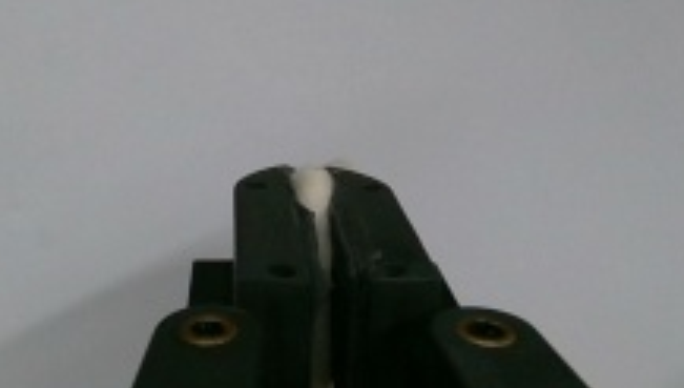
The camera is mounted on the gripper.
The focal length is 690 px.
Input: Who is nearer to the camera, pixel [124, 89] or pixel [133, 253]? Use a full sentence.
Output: Comparing pixel [124, 89] with pixel [133, 253], the nearer to the camera is pixel [133, 253].
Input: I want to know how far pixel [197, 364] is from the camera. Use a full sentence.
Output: The estimated depth of pixel [197, 364] from the camera is 0.067 m.
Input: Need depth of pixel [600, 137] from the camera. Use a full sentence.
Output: Looking through the camera, pixel [600, 137] is about 0.357 m away.
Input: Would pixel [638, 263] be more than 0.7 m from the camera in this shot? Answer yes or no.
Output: no
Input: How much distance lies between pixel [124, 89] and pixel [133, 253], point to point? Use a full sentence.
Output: From pixel [124, 89] to pixel [133, 253] it is 0.085 m.
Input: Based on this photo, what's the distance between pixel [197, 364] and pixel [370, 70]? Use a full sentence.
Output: Between pixel [197, 364] and pixel [370, 70], the distance is 0.289 m.
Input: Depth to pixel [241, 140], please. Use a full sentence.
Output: The depth of pixel [241, 140] is 0.301 m.
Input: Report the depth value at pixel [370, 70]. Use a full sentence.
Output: The estimated depth of pixel [370, 70] from the camera is 0.345 m.
